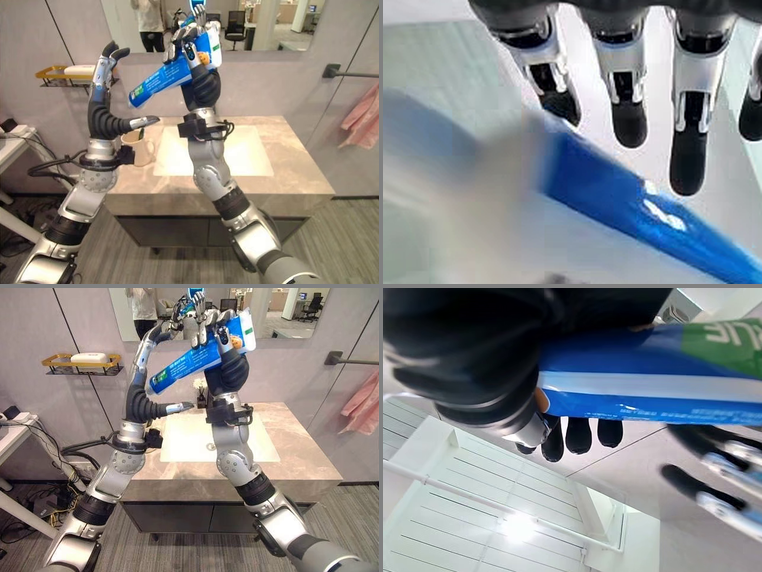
Of pixel 618,8 and pixel 466,169, which one is farther from the camera? -> pixel 466,169
Estimate depth: pixel 606,160. I need it in mm. Number only. -> 78
the depth at pixel 601,156? I need it in mm. Number only. -> 77
What's the z-distance of pixel 503,248 from the camera? I need it in mm. Number only. -> 94
